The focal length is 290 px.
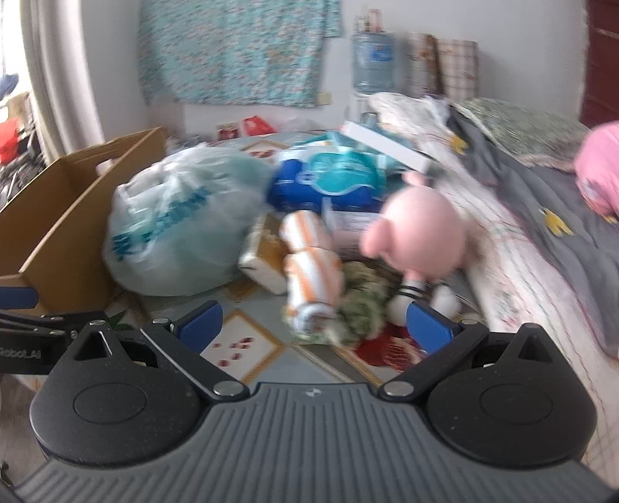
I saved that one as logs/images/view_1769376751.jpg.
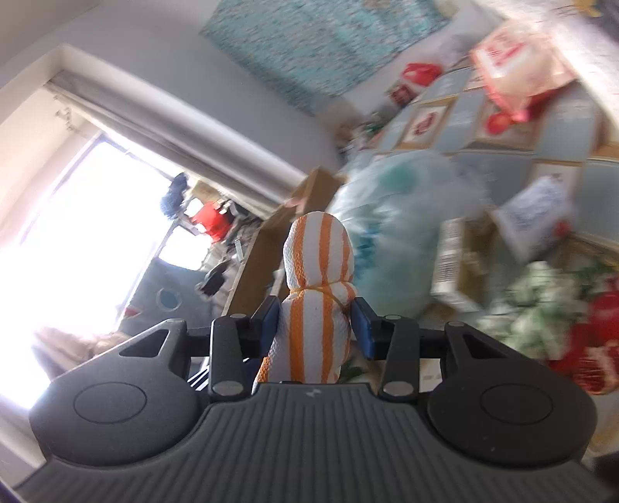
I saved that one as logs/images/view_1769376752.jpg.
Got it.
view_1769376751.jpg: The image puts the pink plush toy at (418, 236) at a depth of 0.200 m.
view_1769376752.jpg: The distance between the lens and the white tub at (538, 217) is 0.170 m.
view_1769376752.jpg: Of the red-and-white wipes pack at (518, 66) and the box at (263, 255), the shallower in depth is the red-and-white wipes pack.
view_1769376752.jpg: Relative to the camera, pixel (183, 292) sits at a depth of 2.627 m.
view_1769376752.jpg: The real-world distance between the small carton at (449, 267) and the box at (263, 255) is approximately 0.553 m.
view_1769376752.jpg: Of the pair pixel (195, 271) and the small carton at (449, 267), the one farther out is pixel (195, 271).
